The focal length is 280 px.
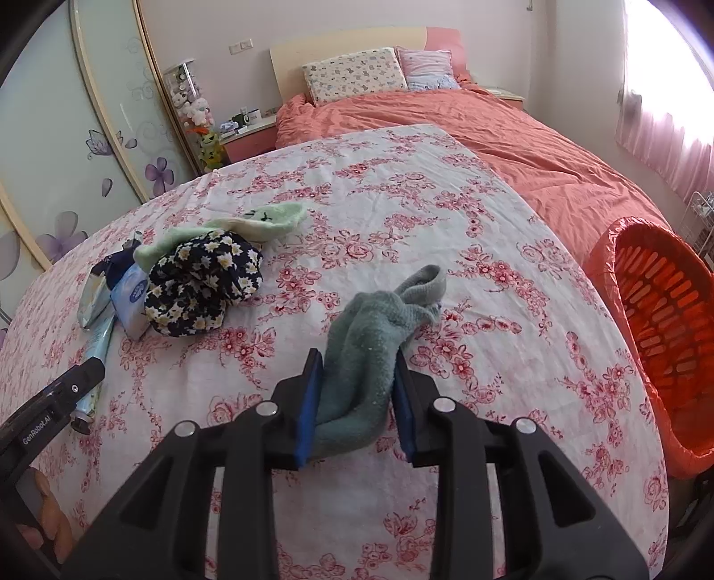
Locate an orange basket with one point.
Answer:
(661,339)

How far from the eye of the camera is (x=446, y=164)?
24.5cm

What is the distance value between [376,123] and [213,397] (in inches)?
52.27

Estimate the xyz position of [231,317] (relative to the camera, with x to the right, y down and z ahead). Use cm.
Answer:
(-7.8, 1.6, 16.1)

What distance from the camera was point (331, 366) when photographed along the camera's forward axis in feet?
0.365

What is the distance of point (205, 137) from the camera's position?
159.1 cm

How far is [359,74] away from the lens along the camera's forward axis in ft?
4.713

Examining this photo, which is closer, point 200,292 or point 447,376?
point 447,376

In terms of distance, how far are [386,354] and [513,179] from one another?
32.22 inches

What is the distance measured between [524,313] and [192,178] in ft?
8.005

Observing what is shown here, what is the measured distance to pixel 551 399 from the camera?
10.0 cm

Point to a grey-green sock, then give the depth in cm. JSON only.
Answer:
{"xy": [371, 339], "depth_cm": 10.7}

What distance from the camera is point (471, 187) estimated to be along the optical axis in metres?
0.213

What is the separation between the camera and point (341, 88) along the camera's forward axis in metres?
1.464

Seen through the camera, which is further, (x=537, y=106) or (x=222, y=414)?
(x=537, y=106)

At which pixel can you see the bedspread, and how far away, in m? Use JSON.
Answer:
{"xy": [402, 214], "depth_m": 0.199}

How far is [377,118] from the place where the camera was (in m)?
1.180

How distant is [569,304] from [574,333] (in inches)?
0.81

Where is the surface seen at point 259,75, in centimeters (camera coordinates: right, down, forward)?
(-71.3, -162.6, 148.5)

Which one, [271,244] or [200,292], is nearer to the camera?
[200,292]
